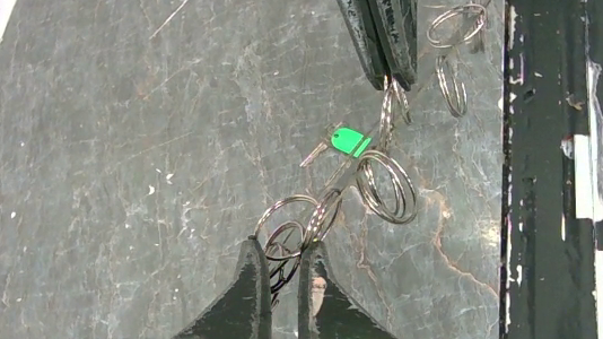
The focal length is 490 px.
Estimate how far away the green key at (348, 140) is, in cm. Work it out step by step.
Real size: about 3.6 cm
Edge pixels: (332, 133), (365, 149)
Size in the image = sqrt((365 - 332)^2 + (149 - 133)^2) = 37 px
Depth = focal length * real size / size in the image = 490 * 3.6 / 37 = 47.7 cm
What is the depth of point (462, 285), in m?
0.382
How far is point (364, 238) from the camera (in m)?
0.424
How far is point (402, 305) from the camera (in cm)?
39.4
